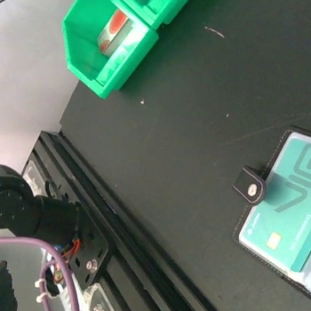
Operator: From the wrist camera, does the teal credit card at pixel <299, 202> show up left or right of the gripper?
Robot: Right!
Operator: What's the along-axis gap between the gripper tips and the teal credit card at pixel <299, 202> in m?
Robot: About 0.138m along the axis.
